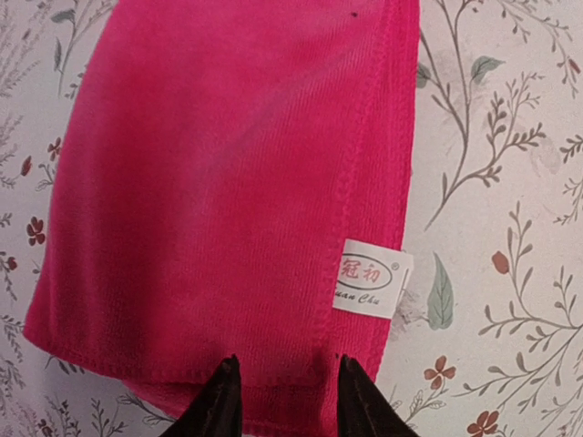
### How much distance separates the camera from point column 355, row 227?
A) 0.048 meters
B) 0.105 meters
B)

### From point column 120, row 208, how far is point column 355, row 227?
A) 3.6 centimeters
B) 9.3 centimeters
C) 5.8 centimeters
B)

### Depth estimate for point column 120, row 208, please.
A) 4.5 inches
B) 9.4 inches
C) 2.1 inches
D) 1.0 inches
A)

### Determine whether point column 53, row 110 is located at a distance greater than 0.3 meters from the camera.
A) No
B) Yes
A)

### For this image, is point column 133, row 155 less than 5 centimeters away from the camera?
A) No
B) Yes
A)

